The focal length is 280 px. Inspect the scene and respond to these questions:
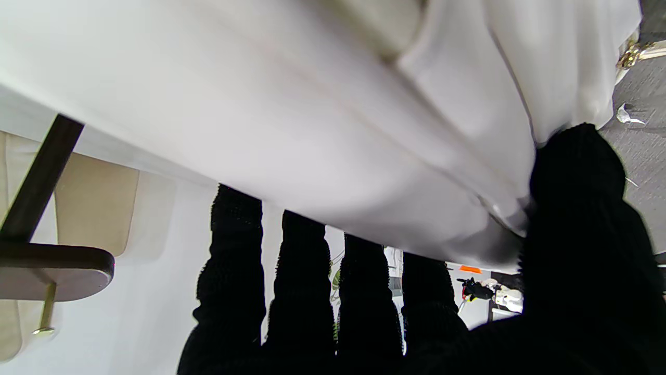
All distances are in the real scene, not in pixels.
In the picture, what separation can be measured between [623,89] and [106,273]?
0.34 meters

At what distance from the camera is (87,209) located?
0.34 m

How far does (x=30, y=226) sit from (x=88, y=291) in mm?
62

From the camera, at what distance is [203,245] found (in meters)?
0.46

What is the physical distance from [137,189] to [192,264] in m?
0.14

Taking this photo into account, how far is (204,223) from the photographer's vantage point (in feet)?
1.53

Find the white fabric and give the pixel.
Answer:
[311, 130]

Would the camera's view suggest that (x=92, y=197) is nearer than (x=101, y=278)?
No

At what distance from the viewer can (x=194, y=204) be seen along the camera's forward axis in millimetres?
455

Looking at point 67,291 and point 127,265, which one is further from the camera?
point 127,265

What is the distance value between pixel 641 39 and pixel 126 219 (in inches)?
19.54

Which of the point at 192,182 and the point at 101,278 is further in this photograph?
the point at 192,182

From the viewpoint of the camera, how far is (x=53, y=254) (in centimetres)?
17.1

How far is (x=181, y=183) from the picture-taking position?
1.439ft

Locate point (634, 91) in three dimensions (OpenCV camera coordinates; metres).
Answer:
(0.171, -0.054, 0.161)

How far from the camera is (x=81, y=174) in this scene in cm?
34.1

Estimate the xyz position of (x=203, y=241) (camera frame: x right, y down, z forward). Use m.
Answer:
(-0.223, 0.093, 0.465)

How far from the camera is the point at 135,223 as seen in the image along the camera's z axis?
37.5cm

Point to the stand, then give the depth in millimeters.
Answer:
(56,271), 171 millimeters
